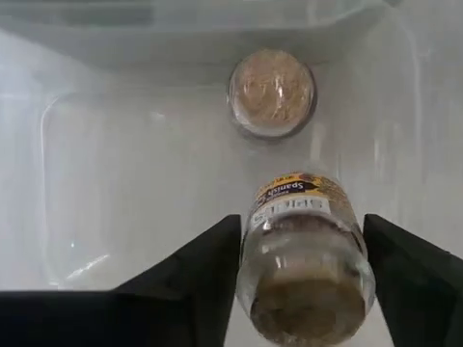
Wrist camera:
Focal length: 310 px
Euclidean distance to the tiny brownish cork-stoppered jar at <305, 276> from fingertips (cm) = 3.3
